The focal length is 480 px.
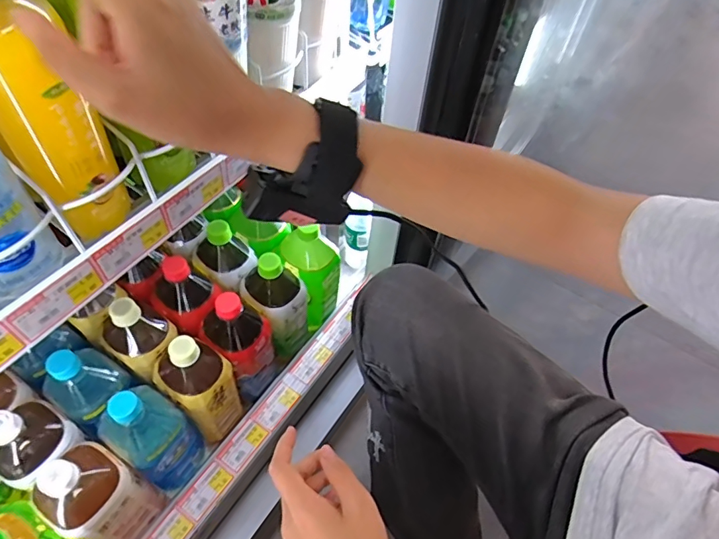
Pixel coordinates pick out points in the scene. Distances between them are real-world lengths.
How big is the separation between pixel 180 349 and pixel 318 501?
0.892 feet

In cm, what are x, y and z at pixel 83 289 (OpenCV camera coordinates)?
(-22.7, 1.7, 39.1)

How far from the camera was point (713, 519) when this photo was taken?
0.368m

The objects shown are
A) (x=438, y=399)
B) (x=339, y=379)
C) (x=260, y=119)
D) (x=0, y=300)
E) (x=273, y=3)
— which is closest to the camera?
(x=260, y=119)

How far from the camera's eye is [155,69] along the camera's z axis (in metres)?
0.217

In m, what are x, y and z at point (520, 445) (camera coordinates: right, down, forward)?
(0.158, 0.172, 0.466)

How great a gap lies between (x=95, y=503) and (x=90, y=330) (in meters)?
0.226

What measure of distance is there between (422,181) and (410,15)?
11.46 inches

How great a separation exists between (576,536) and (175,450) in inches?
17.07

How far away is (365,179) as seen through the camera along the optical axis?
0.285 metres

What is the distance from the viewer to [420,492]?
0.594 m

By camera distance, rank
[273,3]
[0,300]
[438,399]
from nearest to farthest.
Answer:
[0,300] < [273,3] < [438,399]

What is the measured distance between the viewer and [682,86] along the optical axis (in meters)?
0.380

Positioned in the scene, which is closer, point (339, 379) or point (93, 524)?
point (93, 524)

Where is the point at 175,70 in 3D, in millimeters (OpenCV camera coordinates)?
(-85, -92, 219)

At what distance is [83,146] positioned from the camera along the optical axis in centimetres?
32.4

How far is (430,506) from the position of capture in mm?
602

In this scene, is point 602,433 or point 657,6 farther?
point 602,433

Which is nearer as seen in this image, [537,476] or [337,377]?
[537,476]

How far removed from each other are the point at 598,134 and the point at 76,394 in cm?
61.7

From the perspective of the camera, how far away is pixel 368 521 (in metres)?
0.335

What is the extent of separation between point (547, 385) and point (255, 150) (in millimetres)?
381

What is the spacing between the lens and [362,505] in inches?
13.42
